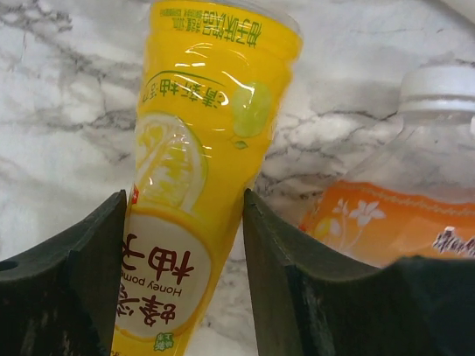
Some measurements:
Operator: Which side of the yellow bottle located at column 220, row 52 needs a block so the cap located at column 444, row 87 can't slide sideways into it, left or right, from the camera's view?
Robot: right
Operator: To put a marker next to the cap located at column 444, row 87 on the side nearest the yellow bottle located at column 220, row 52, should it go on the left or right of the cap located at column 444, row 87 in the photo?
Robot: left
